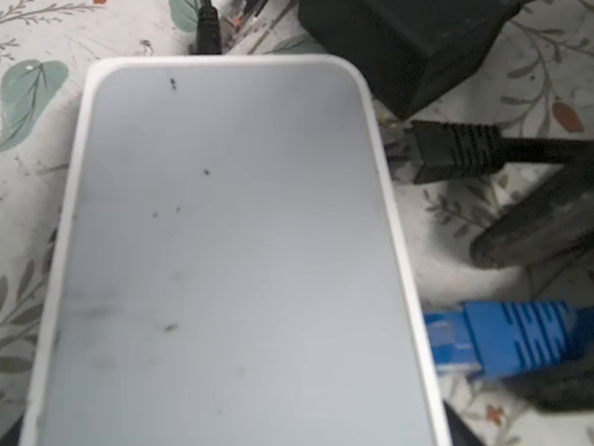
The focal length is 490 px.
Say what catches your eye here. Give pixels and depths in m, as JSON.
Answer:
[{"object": "blue plug", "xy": [496, 337], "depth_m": 0.103}]

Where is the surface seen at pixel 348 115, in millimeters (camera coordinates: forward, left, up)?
(113, -11, 23)

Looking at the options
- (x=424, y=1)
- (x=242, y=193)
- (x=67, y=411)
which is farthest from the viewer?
(x=424, y=1)

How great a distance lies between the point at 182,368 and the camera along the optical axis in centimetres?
8.5

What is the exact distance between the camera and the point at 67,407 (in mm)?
79

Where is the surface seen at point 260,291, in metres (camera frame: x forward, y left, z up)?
(0.092, 0.007, -0.011)

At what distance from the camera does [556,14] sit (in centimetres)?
17.1

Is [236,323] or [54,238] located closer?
[236,323]

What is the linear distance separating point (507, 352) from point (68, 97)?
126 millimetres

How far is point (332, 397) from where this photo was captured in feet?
0.28

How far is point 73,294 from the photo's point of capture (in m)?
0.09

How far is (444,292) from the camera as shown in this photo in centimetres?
12.4

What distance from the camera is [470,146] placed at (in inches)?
5.05

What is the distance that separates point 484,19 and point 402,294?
0.255 feet

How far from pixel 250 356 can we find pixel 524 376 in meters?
0.06

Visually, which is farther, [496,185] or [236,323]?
[496,185]

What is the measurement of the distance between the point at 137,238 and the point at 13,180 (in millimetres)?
55

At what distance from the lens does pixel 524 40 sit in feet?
0.54
